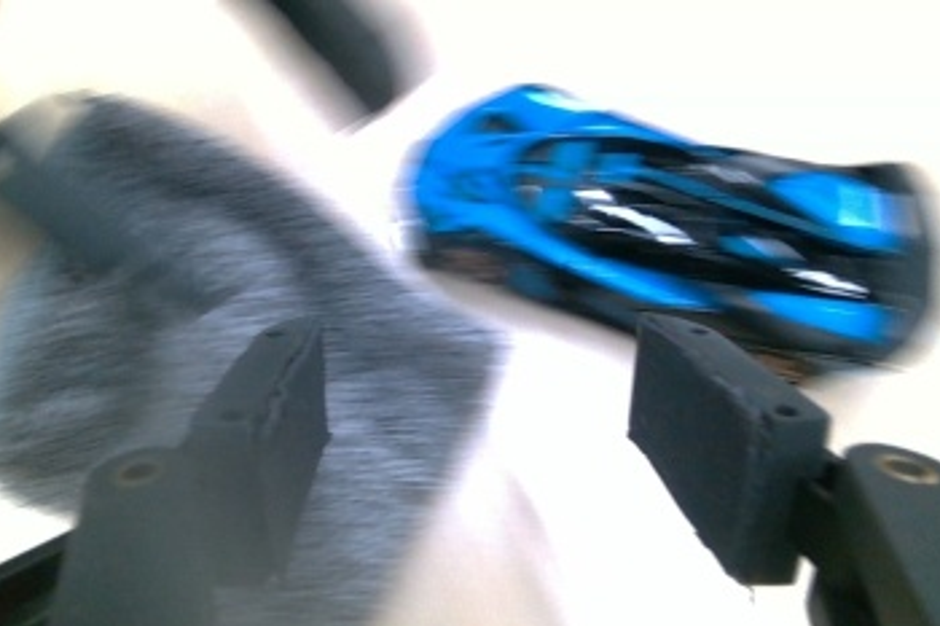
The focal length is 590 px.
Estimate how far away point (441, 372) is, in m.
0.18
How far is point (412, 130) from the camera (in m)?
0.22
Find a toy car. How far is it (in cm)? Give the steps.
Pixel: (624, 221)
Edges: (415, 169), (931, 284)
Size in pixels = sqrt((931 - 415)^2 + (284 - 169)^2) = 529 px
Physical size: about 14.7 cm
Distance from the camera = focal length * physical size / size in pixels = 590 * 14.7 / 529 = 16.4 cm
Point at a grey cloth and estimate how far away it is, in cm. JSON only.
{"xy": [103, 361], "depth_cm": 17.6}
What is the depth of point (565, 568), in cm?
15.5
